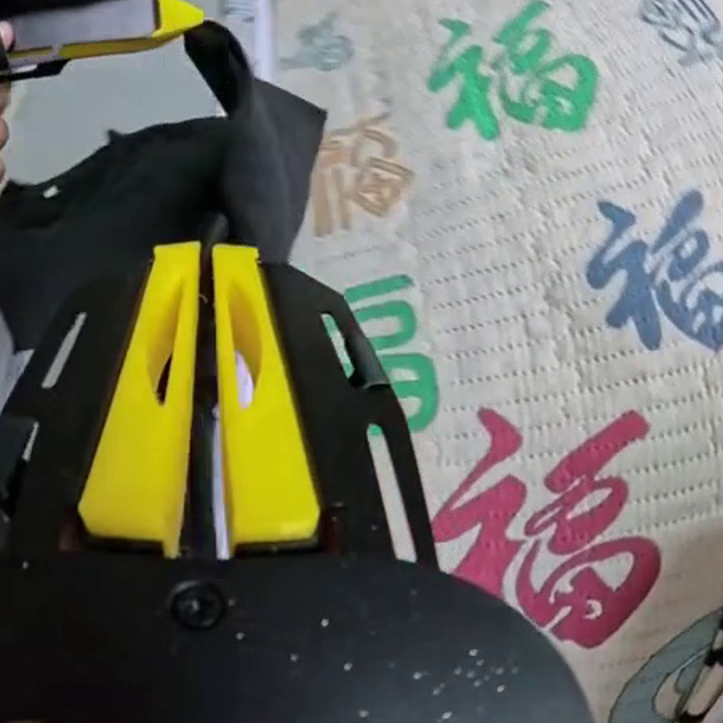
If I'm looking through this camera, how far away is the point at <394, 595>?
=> Roughly 5.7cm.
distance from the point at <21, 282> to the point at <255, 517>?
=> Roughly 51.6cm.
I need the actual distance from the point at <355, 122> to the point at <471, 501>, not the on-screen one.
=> Roughly 26.5cm.
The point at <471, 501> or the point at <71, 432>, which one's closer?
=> The point at <71, 432>.
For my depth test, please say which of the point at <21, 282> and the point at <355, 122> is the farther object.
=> The point at <21, 282>.
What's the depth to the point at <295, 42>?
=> Roughly 34.8cm.
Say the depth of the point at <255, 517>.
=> Roughly 6.5cm.
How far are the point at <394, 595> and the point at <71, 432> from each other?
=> Roughly 5.5cm.
